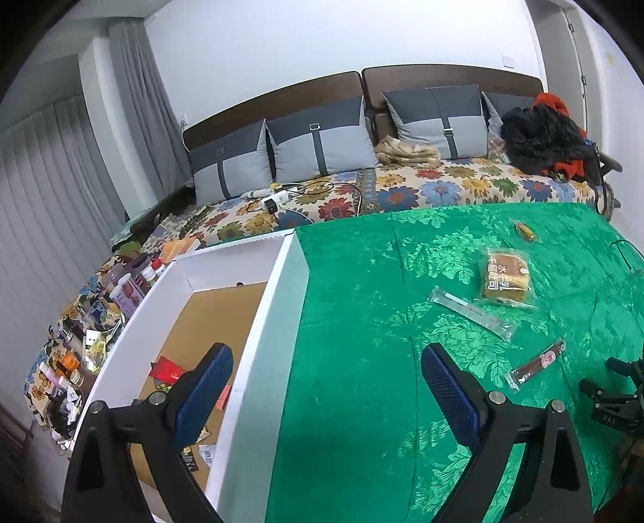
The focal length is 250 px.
[request] From the camera, how far is the white box at pixel <258, 362>? Reply in plain English.
[reply] Looks like 25.2 centimetres.
[request] Is pixel <238, 131> nearer than 200 centimetres to the camera or not?
[reply] yes
[request] Which one's further back, pixel <343, 285> or the flowered cover at pixel <423, 185>? Reply in plain English.
[reply] My answer is the flowered cover at pixel <423, 185>.
[request] Looking at this photo, would you say the red packet at pixel <165, 367> is nearer to the camera than pixel <447, 244>?
[reply] yes
